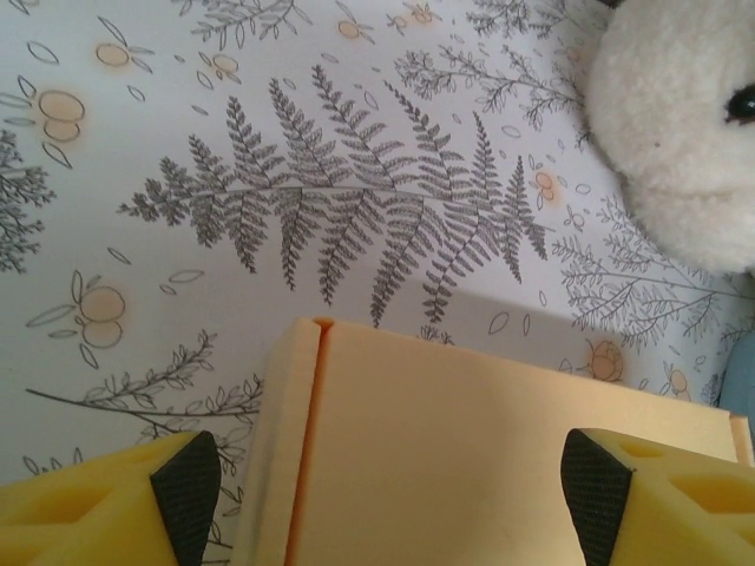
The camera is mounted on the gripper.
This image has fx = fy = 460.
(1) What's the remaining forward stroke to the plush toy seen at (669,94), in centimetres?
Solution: 13.2 centimetres
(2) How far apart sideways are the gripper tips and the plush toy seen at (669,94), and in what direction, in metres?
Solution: right 0.116 metres
